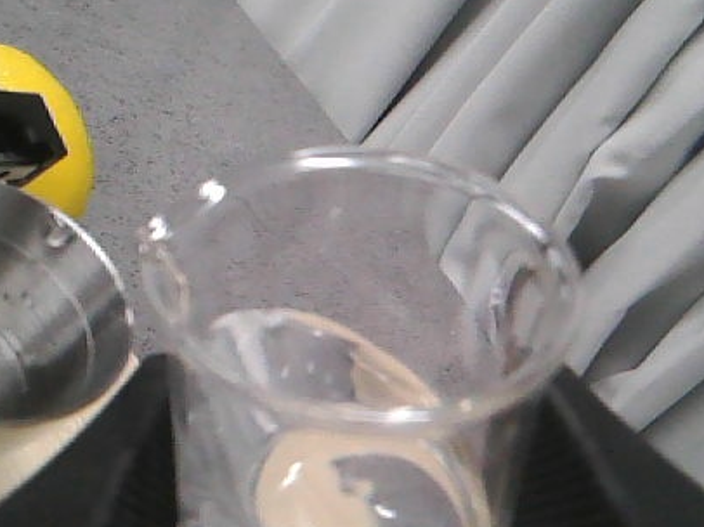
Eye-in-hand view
the spot at pixel x=30, y=286 distance to camera ... 135 mm
larger camera distance the spot at pixel x=108, y=305 or the spot at pixel x=122, y=416 ... the spot at pixel x=108, y=305
line length the spot at pixel x=415, y=375 to the lemon near x=61, y=181 ... 206 mm
real distance the spot at pixel x=108, y=305 to the spot at pixel x=30, y=286 ... 13 mm
more distant: the lemon near x=61, y=181 or the spot at pixel x=415, y=375 ... the lemon near x=61, y=181
